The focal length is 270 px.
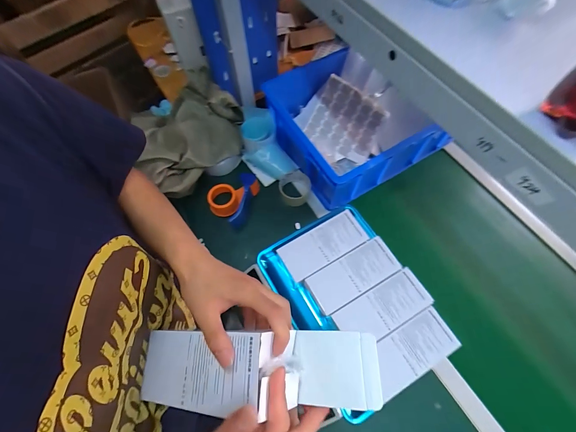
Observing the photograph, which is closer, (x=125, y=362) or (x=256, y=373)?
(x=256, y=373)

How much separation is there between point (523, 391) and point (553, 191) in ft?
2.306

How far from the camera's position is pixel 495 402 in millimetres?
665

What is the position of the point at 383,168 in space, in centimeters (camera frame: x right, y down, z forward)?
(23.9, -11.7, 66.3)

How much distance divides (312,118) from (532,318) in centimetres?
80.3

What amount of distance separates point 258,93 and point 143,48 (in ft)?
1.764

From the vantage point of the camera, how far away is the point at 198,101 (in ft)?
2.614

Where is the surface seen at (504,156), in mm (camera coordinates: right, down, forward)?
(206, -57, 252)

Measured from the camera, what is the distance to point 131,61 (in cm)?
122.4

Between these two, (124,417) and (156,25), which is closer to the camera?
(124,417)

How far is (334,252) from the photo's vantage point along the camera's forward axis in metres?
0.487

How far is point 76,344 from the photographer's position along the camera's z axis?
20.5cm

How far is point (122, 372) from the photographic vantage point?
0.834 feet

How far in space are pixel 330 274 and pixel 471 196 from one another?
23.04 inches

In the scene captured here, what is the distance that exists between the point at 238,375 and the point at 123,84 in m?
1.517

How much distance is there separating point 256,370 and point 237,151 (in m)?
0.604

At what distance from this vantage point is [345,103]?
2.517ft

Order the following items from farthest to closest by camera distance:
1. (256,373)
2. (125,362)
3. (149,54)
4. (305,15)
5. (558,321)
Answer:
(149,54)
(305,15)
(558,321)
(125,362)
(256,373)

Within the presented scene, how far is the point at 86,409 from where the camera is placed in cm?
20.7

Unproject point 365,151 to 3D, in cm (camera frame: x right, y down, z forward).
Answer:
(22.5, -18.7, 77.3)

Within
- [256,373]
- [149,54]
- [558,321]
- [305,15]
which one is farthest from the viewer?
[149,54]

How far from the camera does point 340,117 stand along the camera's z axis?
2.519ft

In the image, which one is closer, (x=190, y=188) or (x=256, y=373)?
(x=256, y=373)
